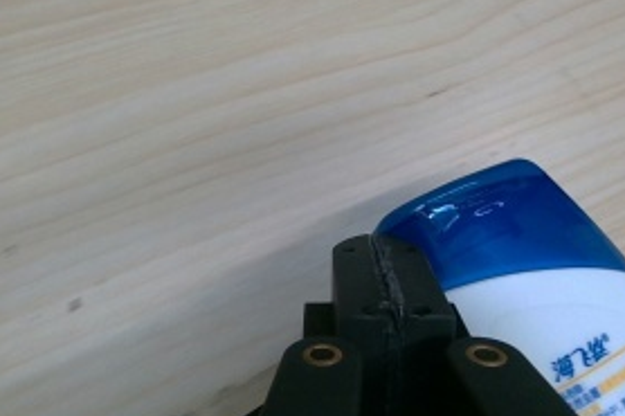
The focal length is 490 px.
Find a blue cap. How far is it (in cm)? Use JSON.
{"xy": [497, 225], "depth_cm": 10.0}
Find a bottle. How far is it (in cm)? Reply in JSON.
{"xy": [547, 291], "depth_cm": 9.3}
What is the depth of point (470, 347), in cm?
7.4
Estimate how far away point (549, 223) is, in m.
0.101
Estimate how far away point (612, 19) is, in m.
0.173
